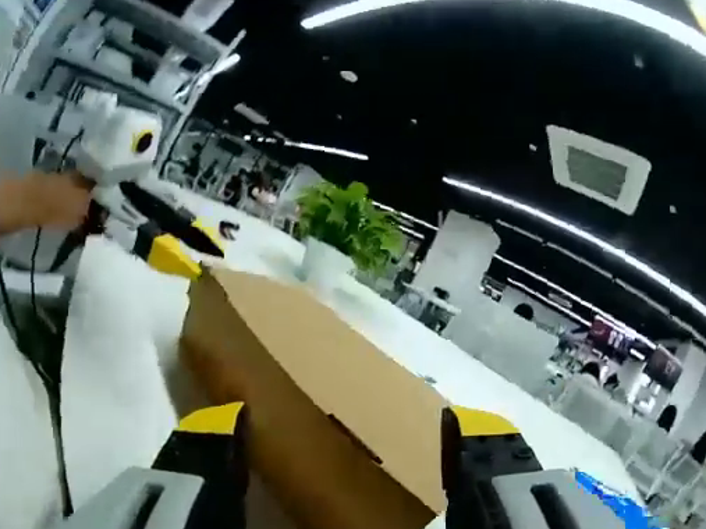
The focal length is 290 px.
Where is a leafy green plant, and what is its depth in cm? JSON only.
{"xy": [339, 216], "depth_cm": 80.7}
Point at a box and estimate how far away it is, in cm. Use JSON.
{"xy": [343, 421], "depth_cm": 15.1}
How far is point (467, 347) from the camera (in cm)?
112.5
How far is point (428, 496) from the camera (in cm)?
10.8
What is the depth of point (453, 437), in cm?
8.5
